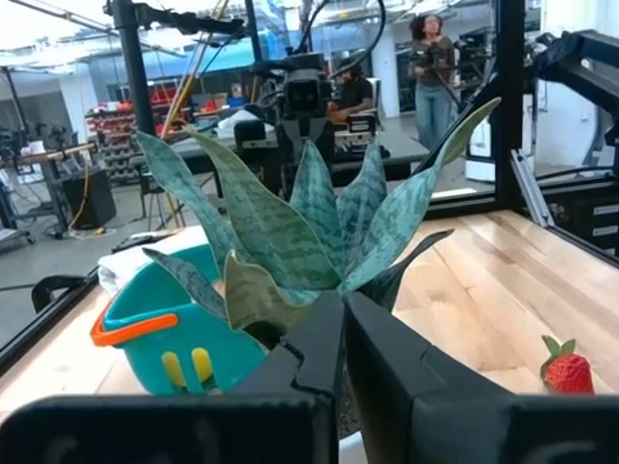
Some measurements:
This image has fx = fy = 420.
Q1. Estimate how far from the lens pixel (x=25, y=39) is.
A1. 422.2cm.

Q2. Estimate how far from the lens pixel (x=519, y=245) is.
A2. 65.1cm.

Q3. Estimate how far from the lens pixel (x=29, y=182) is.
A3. 409.0cm.

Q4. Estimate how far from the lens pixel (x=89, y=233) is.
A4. 393.8cm.

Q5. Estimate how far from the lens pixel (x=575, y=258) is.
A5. 58.5cm.

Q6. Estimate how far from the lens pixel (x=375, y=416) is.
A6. 7.4cm.

